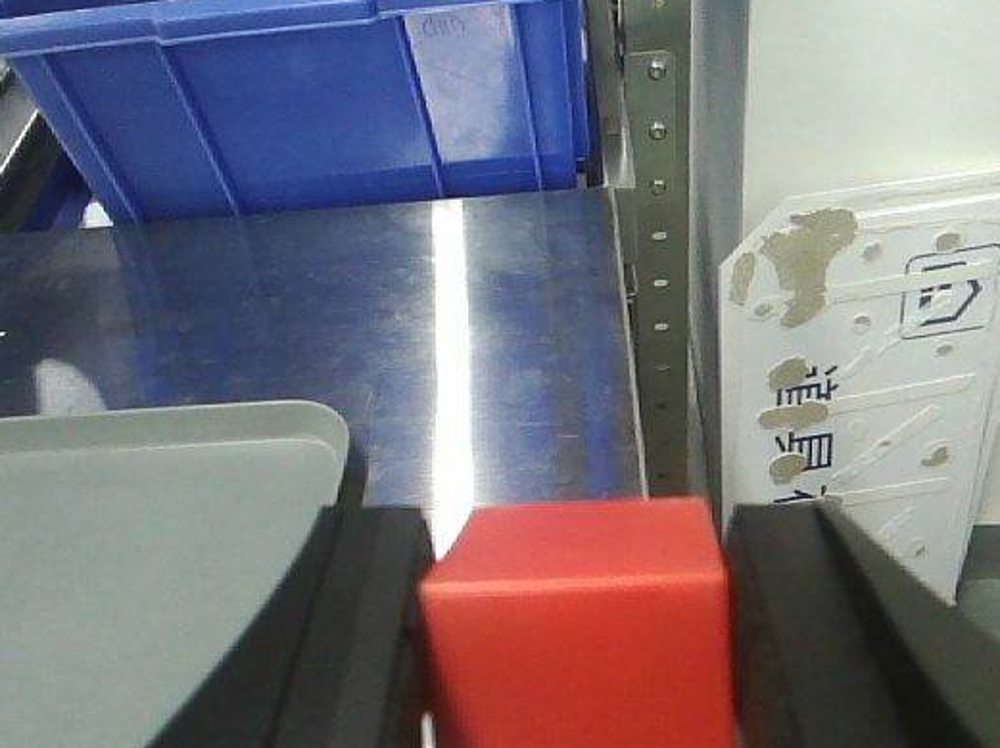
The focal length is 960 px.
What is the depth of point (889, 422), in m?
0.987
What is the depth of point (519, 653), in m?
0.098
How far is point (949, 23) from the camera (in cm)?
75.4
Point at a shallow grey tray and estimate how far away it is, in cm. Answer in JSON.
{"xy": [131, 537], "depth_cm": 39.0}
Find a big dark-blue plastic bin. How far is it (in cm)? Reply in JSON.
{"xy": [409, 62], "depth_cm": 53.5}
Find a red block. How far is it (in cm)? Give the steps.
Pixel: (580, 614)
Edges: (431, 662), (730, 650)
Span in pixels = sqrt((730 - 431)**2 + (662 - 650)**2) = 299 px
Physical span ~ 3.1 cm
Depth = focal length * physical span / span in pixels = 960 * 3.1 / 299 = 10.0 cm
